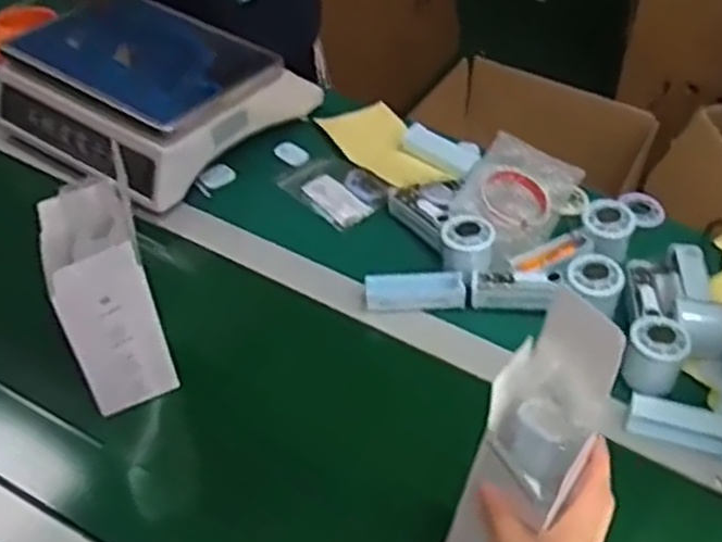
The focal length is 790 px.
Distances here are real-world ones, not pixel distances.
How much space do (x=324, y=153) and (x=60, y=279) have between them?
469 millimetres

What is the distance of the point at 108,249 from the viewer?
2.089 feet

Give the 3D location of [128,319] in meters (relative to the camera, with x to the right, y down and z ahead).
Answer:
(-0.192, 0.040, 0.694)

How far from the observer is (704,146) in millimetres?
1671

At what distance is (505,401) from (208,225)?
1.600ft

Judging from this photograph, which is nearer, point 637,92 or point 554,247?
point 554,247

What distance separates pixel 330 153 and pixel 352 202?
0.126 meters

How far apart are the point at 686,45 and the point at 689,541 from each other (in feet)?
4.585

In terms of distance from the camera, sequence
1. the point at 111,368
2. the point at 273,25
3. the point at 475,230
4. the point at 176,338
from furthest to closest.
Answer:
1. the point at 273,25
2. the point at 176,338
3. the point at 475,230
4. the point at 111,368

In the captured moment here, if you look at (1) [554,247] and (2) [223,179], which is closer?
(1) [554,247]

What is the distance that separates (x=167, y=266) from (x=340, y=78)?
1.490 meters

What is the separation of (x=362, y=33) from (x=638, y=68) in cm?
77.8

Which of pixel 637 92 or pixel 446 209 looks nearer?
pixel 446 209

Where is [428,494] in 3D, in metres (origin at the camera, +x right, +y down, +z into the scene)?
(0.069, 0.225, 0.802)

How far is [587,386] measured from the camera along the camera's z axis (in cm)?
49.5

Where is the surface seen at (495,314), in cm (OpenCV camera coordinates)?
(13.8, 4.5, 80.4)

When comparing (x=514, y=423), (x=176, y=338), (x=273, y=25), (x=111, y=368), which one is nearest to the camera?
(x=514, y=423)

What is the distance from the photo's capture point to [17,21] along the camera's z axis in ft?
3.555

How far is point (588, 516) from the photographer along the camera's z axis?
490 millimetres

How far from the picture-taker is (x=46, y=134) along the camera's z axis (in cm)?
95.5

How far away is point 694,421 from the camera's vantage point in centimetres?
70.5

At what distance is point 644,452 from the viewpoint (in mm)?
718

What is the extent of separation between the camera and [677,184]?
1.737 m
